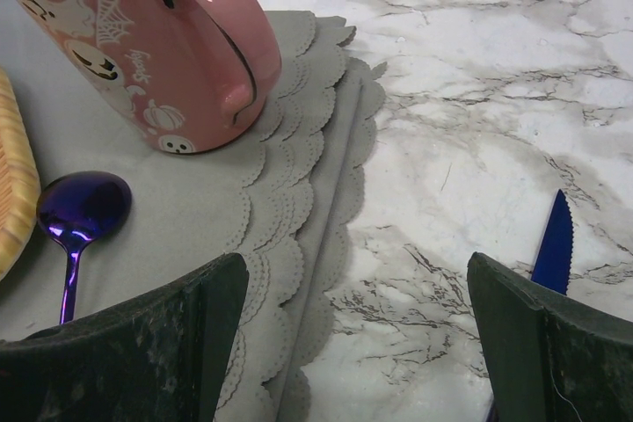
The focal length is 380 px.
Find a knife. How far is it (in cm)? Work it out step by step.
Position in the image: (551, 270)
Opposite edges: (543, 237), (573, 245)
Apparent span = sqrt((573 - 543)^2 + (245 - 237)^2) = 31 px
Real span ≈ 1.6 cm
Distance = focal length * real span / apparent span = 380 * 1.6 / 31 = 19.6 cm
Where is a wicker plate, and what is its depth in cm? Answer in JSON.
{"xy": [16, 173], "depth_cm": 19.6}
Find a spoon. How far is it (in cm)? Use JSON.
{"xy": [85, 198], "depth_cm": 19.8}
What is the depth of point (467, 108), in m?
0.247
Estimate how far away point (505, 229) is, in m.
0.209
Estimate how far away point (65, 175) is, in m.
0.220
